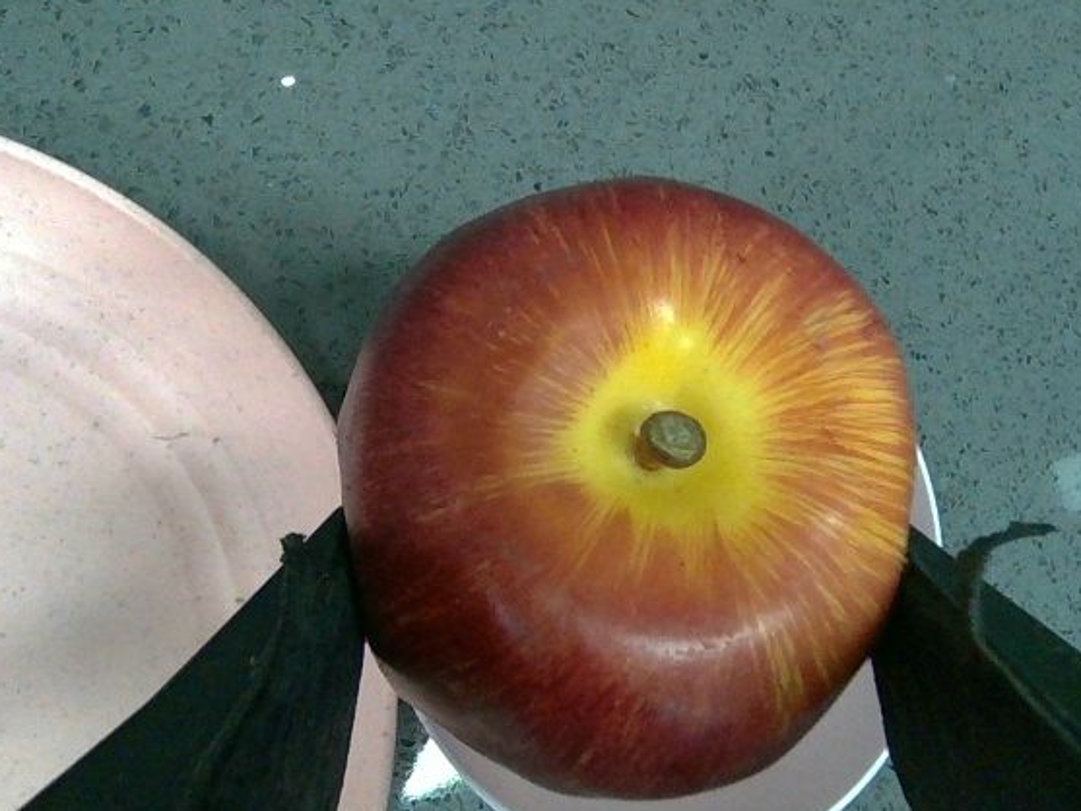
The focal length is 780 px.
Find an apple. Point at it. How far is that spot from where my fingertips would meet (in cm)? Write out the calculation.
Where the fingertips would meet: pixel (610, 536), depth ≈ 10.2 cm
Apple: pixel (625, 414), depth ≈ 8.4 cm
Ahead = object depth − fingertip depth = 8.4 − 10.2 = -1.8 cm
Right of the fingertips ≈ 0.0 cm
Down from the fingertips ≈ -1.6 cm
Straight-line distance = √(ahead² + right² + down²) = √((-1.8)² + 0.0² + (-1.6)²) = 2.4 cm
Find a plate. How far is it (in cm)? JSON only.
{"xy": [127, 441], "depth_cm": 16.1}
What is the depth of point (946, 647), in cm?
7.9
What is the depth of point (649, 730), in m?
0.077
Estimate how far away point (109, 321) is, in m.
0.158
